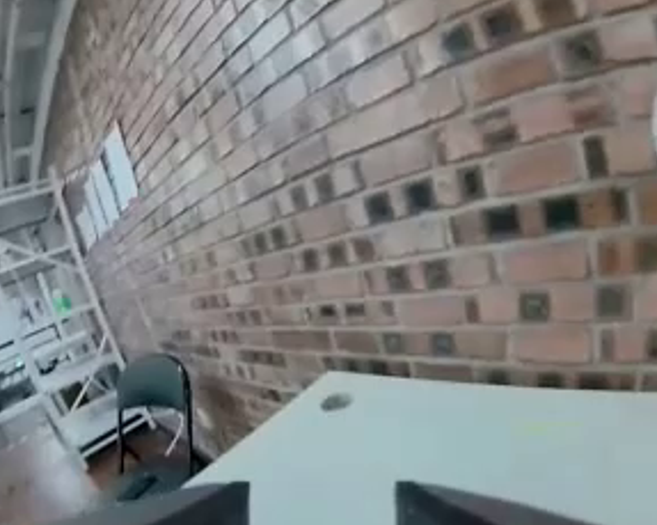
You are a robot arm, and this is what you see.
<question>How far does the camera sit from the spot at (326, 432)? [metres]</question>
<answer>About 0.479 metres from the camera.</answer>
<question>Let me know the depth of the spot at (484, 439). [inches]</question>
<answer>Roughly 14.5 inches from the viewpoint.</answer>
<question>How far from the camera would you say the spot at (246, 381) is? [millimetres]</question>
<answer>About 1049 millimetres from the camera.</answer>
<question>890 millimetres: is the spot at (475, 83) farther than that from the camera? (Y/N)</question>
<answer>N.</answer>
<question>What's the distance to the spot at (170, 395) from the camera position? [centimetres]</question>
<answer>It's about 105.4 centimetres away.</answer>
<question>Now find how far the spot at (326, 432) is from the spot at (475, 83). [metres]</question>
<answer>0.531 metres or so.</answer>
